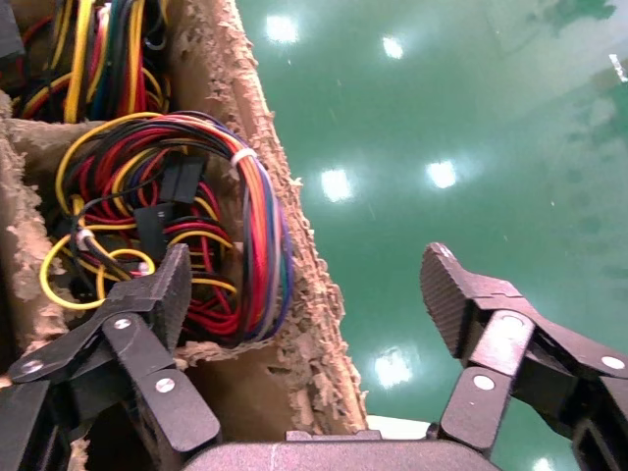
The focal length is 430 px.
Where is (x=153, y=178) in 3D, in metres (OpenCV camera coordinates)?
(-0.072, -0.026, 0.185)

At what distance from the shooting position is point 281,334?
7.21 inches

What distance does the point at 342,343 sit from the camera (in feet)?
0.602

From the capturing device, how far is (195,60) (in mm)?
202

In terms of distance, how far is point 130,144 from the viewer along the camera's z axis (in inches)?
6.87

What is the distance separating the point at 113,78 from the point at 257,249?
0.095m

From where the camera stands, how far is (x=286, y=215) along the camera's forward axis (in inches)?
7.20

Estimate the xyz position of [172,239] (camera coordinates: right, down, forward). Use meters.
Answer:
(-0.063, 0.002, 0.183)

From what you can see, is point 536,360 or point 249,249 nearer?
point 536,360

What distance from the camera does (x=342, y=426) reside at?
174 millimetres

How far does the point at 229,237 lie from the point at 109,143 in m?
0.064

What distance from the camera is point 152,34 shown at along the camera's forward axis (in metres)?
0.194

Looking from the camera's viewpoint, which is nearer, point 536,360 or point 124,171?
point 536,360

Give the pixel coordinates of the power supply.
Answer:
[183,235]

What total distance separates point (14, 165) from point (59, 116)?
3.8 cm

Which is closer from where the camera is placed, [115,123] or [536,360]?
[536,360]

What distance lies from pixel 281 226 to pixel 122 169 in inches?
2.93

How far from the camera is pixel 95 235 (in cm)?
17.5
